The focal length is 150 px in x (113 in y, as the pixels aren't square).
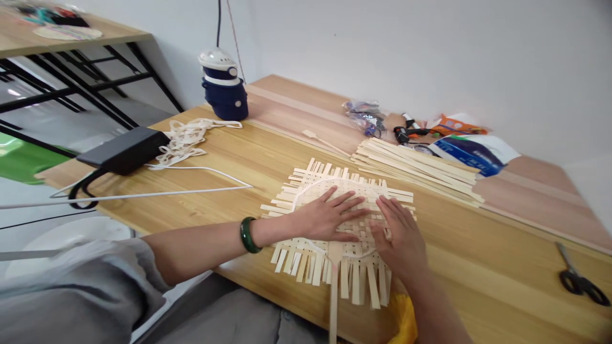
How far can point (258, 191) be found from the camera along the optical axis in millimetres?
329

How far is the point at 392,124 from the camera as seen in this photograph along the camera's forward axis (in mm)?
568

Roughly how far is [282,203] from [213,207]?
0.445 ft

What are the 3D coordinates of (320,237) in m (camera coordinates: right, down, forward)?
(0.029, 0.150, 0.262)

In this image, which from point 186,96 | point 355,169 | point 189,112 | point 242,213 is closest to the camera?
point 242,213

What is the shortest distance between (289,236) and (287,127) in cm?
39.3

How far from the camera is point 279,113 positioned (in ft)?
1.658

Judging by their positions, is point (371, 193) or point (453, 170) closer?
point (371, 193)

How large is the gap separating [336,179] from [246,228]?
9.33 inches

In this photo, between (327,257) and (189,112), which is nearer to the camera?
(327,257)

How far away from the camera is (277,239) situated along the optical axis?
0.229 metres

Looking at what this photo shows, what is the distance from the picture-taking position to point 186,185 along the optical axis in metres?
0.323

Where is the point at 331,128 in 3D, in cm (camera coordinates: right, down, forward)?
(8.8, -19.4, 49.3)

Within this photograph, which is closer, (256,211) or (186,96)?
(256,211)

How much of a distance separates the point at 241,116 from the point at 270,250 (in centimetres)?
45.2

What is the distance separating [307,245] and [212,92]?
0.488 metres

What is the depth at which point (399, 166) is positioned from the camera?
0.410m

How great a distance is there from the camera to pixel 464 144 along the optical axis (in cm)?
44.0

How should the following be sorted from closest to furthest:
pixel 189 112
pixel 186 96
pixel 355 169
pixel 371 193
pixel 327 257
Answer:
pixel 327 257
pixel 371 193
pixel 355 169
pixel 189 112
pixel 186 96

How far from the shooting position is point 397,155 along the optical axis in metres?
0.421

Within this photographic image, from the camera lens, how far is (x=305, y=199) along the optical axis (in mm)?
324

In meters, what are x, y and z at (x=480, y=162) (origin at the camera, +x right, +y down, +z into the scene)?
(0.490, -0.038, 0.420)

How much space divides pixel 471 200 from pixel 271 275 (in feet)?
1.726
